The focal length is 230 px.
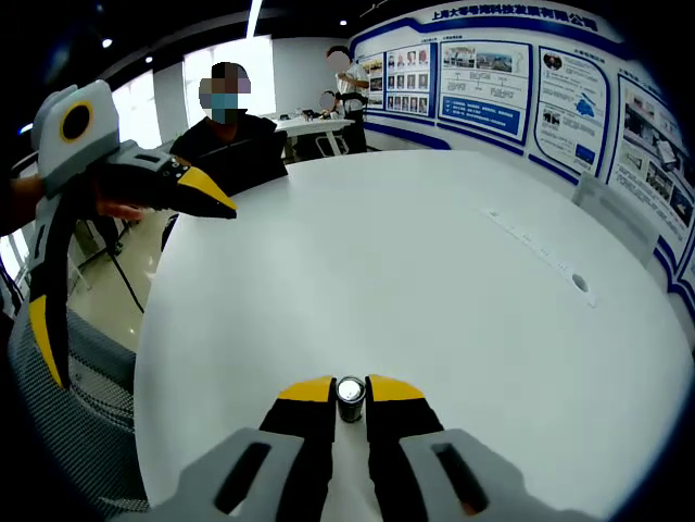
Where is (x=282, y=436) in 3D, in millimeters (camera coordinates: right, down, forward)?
(-20, 49, 52)

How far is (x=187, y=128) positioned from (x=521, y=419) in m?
5.006

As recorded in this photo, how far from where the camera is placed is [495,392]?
5.66 inches

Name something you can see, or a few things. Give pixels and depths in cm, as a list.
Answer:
- seated person (196, 137): 55.4 cm
- metal pin (350, 396): 10.4 cm

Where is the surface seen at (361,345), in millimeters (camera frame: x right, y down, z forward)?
(8, 65, 189)

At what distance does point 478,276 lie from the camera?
9.78 inches

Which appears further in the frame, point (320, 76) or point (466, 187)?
point (320, 76)

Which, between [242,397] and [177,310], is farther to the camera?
[177,310]

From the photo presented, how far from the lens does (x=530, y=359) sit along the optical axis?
160 millimetres

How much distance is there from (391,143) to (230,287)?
3703mm

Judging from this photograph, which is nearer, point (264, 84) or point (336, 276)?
point (336, 276)

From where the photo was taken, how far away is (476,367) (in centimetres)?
16.5

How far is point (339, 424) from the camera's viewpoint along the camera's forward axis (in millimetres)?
137

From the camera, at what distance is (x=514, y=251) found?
28.7 cm

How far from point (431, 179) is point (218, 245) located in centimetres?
47.4

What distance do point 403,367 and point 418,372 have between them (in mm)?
14

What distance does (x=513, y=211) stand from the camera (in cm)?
39.4

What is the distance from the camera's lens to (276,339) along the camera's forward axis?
0.193 metres
